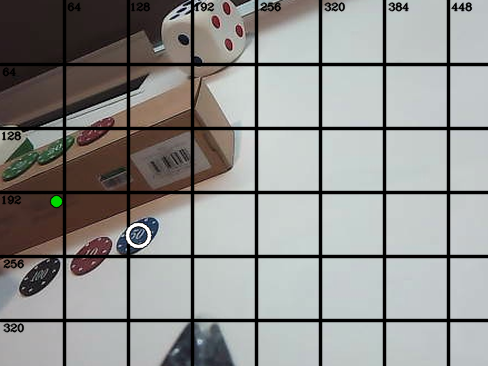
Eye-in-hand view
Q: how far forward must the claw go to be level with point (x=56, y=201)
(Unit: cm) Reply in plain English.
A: Along the tool axis, point (x=56, y=201) sits beyond the tool tip by 29.2cm.
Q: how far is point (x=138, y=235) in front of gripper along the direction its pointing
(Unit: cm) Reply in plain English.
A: The forward offset of point (x=138, y=235) from the gripper's fingertips along the tool axis is 24.4cm.
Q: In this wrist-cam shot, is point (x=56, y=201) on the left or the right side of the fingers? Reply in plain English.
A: With respect to the fingers, point (x=56, y=201) is located on the left.
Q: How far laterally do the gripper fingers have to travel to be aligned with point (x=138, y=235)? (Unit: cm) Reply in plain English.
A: The TCP must translate sideways to align with point (x=138, y=235), by 8.8cm left.
